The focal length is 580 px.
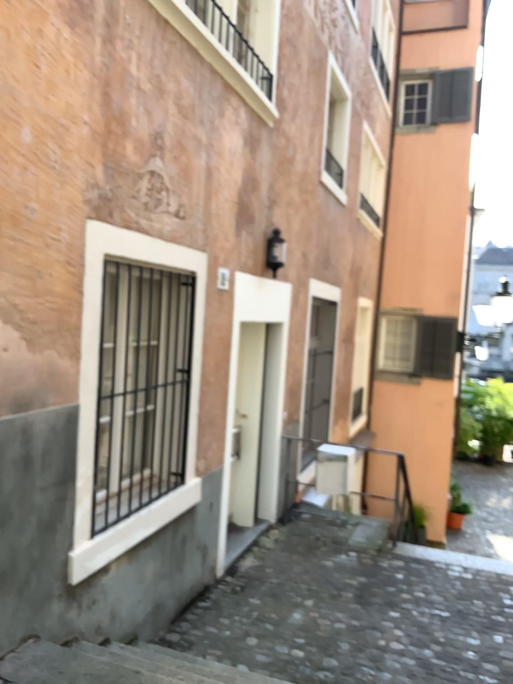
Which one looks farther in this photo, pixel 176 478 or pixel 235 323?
pixel 235 323

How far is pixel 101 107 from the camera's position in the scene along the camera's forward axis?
8.96 feet

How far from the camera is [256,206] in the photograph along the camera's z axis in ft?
15.7

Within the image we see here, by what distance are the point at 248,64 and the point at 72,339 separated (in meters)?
2.92

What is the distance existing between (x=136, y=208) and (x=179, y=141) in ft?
2.15

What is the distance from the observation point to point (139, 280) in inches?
144

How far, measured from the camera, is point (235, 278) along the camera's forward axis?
15.0ft

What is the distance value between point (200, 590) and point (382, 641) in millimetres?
1346

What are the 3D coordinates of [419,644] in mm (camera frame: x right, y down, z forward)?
(1060, 1990, 3773)

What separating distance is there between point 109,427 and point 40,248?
1.40 m

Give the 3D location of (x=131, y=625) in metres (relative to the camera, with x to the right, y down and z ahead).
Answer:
(-0.74, 1.67, 3.38)

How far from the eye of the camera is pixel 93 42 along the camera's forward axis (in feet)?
8.68

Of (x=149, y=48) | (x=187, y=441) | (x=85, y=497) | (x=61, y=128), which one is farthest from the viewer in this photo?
(x=187, y=441)

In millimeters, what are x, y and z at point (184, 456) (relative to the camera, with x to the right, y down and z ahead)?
(-499, 796, 3926)

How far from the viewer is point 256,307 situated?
500 centimetres

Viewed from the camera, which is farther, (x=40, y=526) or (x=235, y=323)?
(x=235, y=323)

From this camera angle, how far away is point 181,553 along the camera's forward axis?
3.93 metres

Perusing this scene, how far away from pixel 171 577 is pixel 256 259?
8.36 ft

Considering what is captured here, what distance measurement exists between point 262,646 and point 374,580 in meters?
1.35

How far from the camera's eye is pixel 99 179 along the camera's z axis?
2.76 meters

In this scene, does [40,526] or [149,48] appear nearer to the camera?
[40,526]

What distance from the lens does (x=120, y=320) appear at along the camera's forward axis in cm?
356

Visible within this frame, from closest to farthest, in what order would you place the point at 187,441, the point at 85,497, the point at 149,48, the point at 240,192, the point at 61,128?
the point at 61,128 → the point at 85,497 → the point at 149,48 → the point at 187,441 → the point at 240,192
